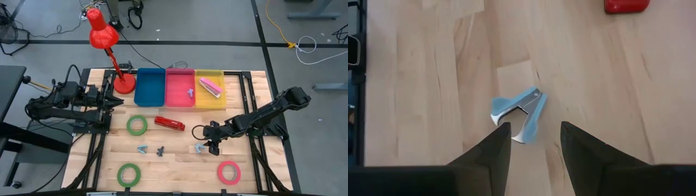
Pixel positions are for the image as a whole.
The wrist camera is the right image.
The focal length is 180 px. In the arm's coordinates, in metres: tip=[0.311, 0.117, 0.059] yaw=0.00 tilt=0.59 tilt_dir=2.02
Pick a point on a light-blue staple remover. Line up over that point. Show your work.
Light-blue staple remover: pixel (528, 101)
Going straight down, the gripper lands at: (550, 128)
Offset right in the picture: about -0.019 m
Offset up in the picture: about 0.026 m
Picture right, in the arm's axes = (cos(yaw), sin(yaw)) = (cos(0.00), sin(0.00)) = (1.000, 0.000)
Picture up, in the arm's axes = (-sin(yaw), cos(yaw)) = (0.000, 1.000)
Move = offset right * picture right + offset up * picture up = -0.019 * (1.000, 0.000) + 0.026 * (0.000, 1.000) = (-0.019, 0.026) m
Target = tip + move = (0.311, 0.117) + (-0.019, 0.026) = (0.292, 0.143) m
Length of the move = sqrt((-0.019)^2 + 0.026^2) = 0.032 m
Lined up before the move (within 0.02 m)? 0.032 >= 0.02, so no
